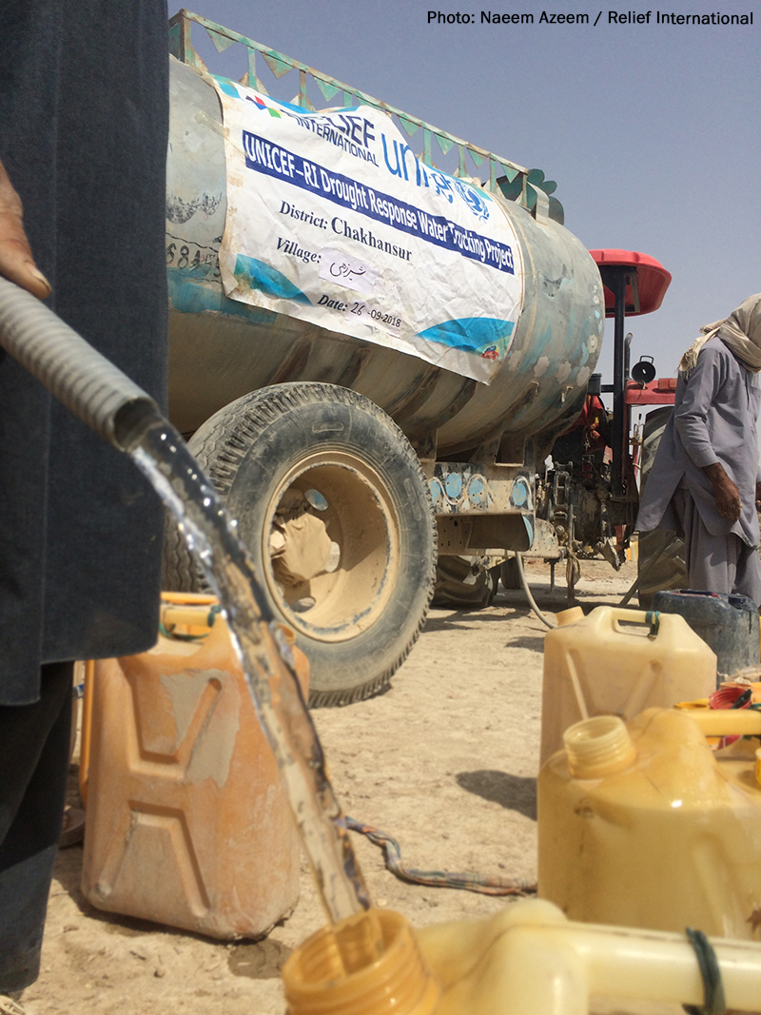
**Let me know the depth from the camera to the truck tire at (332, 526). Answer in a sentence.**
The truck tire at (332, 526) sits about 410 centimetres away.

